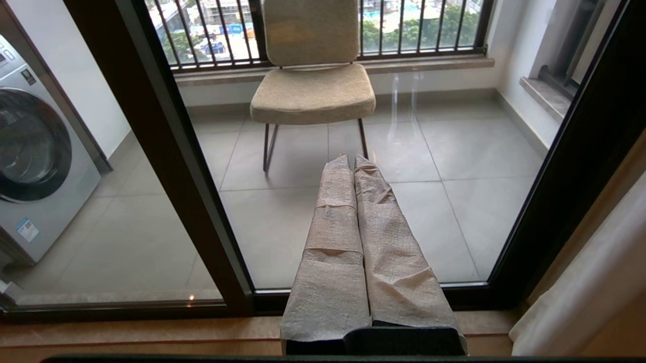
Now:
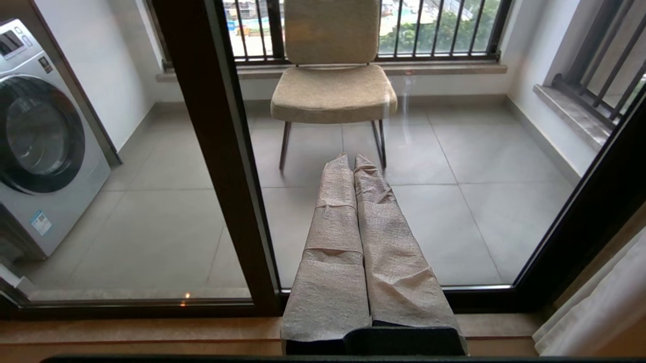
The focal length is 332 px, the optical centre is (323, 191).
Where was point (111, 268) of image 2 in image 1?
[100, 274]
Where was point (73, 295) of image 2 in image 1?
[61, 302]
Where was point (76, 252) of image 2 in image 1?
[65, 259]
